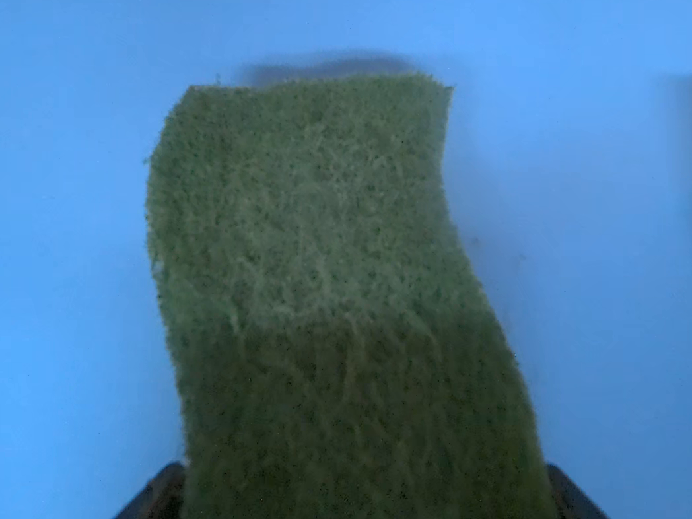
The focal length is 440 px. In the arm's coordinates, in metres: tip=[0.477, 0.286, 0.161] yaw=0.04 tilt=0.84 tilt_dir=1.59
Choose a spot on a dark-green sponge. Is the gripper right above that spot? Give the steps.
Dark-green sponge: at (371, 500)
Spot straight below the gripper: (357, 484)
Error right in the picture ≈ 0.002 m
Error up in the picture ≈ 0.000 m
Picture right, in the arm's axes = (cos(yaw), sin(yaw)) = (cos(0.04), sin(0.04)) = (0.999, 0.040)
Picture up, in the arm's axes = (-sin(yaw), cos(yaw)) = (-0.040, 0.999)
Move = error right · picture right + error up · picture up = 0.002 · (0.999, 0.040) + 0.000 · (-0.040, 0.999) = (0.002, 0.000) m
Target = tip + move = (0.477, 0.286) + (0.002, 0.000) = (0.479, 0.286) m
Length of the move = √(0.002² + 0.000²) = 0.002 m
Lined up (within 0.02 m)? 0.002 < 0.02, so yes
